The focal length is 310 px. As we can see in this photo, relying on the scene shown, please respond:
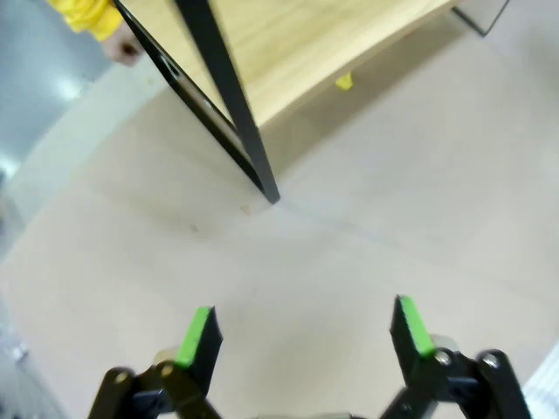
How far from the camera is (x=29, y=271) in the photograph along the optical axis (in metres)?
0.329

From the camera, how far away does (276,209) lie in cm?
32.4

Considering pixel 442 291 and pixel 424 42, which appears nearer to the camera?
pixel 442 291

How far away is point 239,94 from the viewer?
131 mm

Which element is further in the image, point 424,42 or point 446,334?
point 424,42

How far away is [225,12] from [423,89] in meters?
0.259

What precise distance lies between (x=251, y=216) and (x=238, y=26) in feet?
0.627

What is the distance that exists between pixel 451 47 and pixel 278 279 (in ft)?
1.238

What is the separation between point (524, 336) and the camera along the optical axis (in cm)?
29.0

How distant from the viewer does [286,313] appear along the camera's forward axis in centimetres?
31.0

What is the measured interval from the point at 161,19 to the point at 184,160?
6.79 inches

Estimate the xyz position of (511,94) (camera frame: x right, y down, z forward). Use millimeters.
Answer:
(308, -179, 327)

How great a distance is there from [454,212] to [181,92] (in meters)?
0.349

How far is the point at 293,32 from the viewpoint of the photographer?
17.4 centimetres

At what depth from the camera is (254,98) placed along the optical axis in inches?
6.68

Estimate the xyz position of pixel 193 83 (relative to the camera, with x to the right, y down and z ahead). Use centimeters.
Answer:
(-5.8, -9.0, 17.9)

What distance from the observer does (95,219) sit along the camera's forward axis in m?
0.333

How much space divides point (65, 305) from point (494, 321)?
519 millimetres

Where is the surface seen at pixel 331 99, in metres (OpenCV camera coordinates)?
(0.052, -0.145, 0.339)

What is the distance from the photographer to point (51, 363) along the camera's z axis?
311 mm
